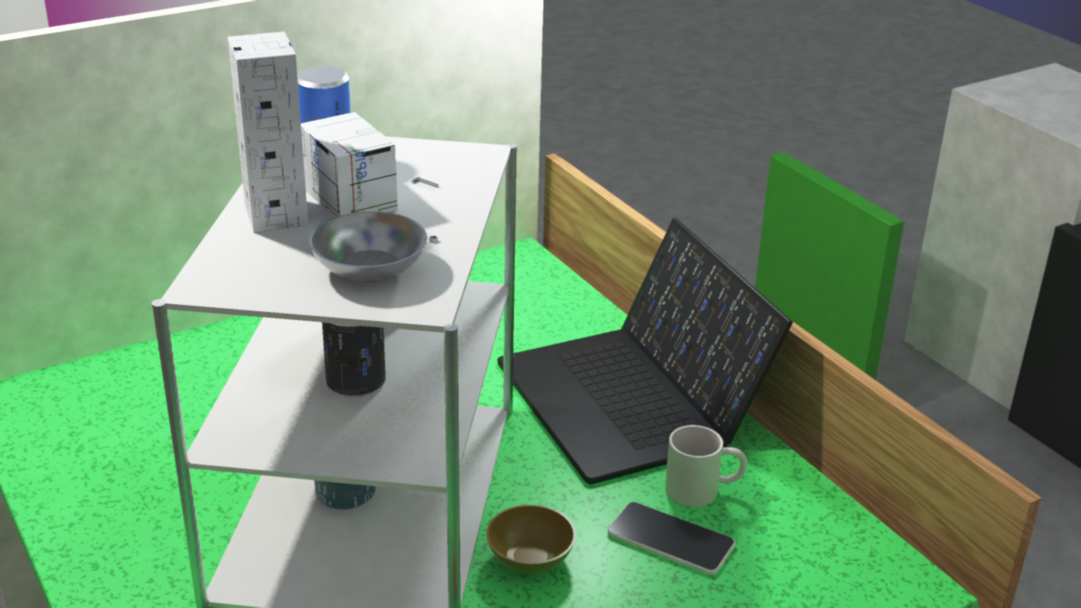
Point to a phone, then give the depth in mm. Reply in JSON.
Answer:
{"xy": [672, 538], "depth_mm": 1783}

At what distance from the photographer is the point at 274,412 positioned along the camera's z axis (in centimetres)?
164.1

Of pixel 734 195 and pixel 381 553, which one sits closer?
pixel 381 553

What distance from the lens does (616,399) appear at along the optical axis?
204.2 centimetres

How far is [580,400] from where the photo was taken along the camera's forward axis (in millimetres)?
2038

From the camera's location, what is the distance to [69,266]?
2046 millimetres

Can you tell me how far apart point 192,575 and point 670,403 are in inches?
29.65

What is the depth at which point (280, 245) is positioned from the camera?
1556 millimetres

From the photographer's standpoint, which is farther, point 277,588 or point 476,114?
point 476,114

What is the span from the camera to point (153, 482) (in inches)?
73.60

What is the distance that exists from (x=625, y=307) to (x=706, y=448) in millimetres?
513

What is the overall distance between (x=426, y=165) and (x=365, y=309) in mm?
358

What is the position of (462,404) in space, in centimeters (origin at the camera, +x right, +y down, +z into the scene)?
(-9.6, 12.3, 166.4)

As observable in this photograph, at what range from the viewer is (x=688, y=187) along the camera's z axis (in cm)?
482.3

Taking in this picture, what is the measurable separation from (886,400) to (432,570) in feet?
2.105

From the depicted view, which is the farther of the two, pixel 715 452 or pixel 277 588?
pixel 715 452

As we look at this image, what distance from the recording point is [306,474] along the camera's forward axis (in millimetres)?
1541

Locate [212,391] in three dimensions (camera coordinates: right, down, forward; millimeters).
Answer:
(-495, 132, 2057)
